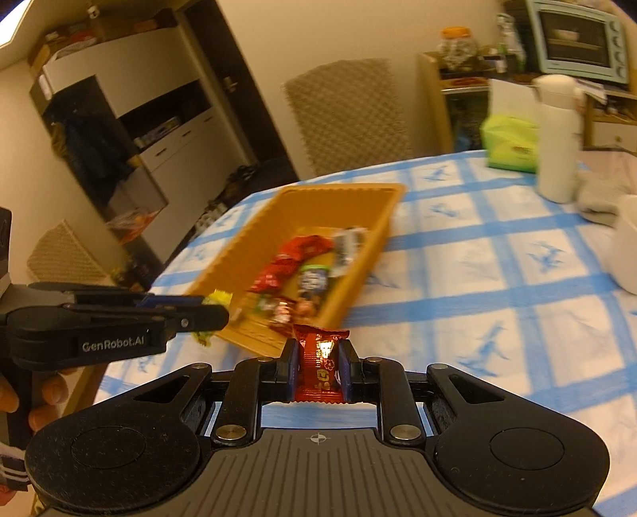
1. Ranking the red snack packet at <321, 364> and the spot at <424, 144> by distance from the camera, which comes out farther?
the spot at <424, 144>
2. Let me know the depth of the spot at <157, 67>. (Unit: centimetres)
189.8 cm
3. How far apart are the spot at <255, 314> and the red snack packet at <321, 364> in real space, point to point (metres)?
0.260 m
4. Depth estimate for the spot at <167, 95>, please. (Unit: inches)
84.1 in
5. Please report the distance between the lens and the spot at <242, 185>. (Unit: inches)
111.6 in
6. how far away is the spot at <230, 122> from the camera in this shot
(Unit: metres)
2.794 m
